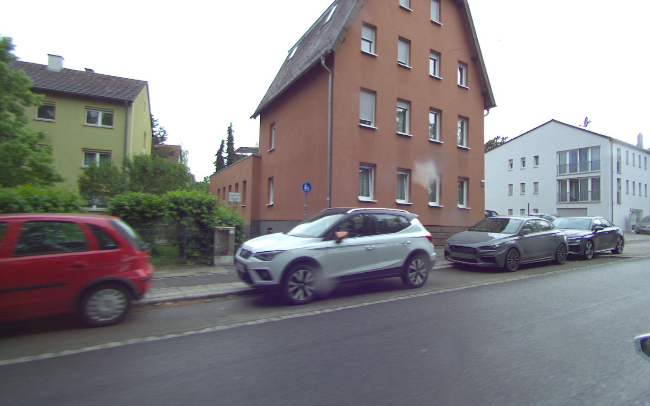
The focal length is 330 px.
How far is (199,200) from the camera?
1150 centimetres

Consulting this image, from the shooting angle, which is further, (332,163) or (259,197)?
(259,197)

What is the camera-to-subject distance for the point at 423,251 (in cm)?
688

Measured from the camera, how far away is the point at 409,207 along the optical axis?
15.0 m

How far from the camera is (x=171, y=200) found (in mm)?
10696

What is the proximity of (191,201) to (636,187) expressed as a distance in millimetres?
42526

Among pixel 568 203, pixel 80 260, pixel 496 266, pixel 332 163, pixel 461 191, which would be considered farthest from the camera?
pixel 568 203

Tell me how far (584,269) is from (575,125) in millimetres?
30863

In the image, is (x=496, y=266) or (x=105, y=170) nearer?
(x=496, y=266)

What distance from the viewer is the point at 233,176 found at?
2326 cm

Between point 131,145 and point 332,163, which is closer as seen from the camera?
point 332,163

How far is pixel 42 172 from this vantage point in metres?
11.0

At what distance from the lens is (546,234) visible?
995 centimetres

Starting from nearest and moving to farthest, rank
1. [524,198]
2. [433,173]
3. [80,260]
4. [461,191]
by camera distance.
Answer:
[80,260] < [433,173] < [461,191] < [524,198]

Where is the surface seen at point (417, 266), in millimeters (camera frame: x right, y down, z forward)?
(1819, 1182, 6714)

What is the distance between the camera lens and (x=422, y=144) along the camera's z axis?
50.7 feet

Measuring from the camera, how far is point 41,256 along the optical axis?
396 cm

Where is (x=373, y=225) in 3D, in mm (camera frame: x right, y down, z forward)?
(851, 344, 6100)

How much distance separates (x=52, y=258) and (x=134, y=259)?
87cm

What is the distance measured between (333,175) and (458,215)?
7449 mm

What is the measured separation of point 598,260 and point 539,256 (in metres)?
2.22

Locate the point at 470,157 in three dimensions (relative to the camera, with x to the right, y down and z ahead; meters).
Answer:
(7.39, -2.37, 17.22)

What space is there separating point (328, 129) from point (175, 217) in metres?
6.32
